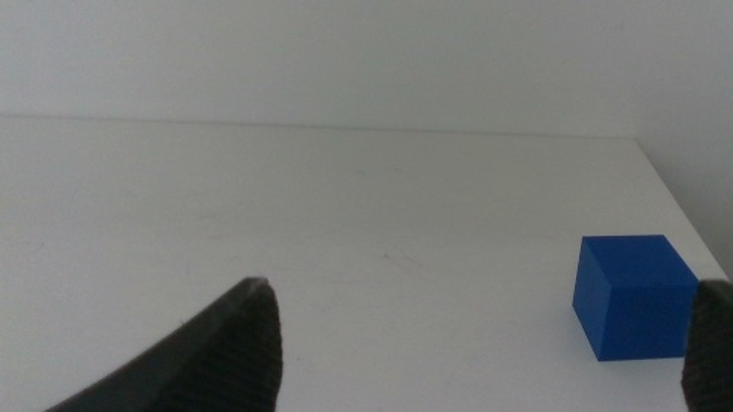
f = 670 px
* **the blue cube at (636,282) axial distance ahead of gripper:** 0.210 metres
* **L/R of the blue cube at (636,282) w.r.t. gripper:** right
